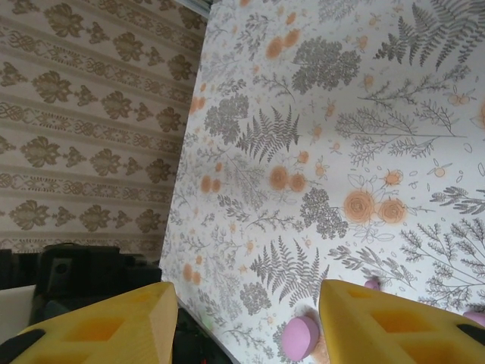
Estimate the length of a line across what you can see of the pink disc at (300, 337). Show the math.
Actual span ~ 4.4 cm
Edges: (285, 328), (314, 347)
Span in pixels = sqrt((314 - 285)**2 + (347 - 328)**2) = 35 px
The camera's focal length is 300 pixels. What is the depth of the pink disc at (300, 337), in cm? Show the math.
Depth = focal length * actual span / span in pixels = 300 * 4.4 / 35 = 37.7 cm
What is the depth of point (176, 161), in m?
0.834
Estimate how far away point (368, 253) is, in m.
0.354
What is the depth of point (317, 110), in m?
0.440
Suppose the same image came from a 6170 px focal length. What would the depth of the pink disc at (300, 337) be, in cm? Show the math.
Depth = focal length * actual span / span in pixels = 6170 * 4.4 / 35 = 775.7 cm
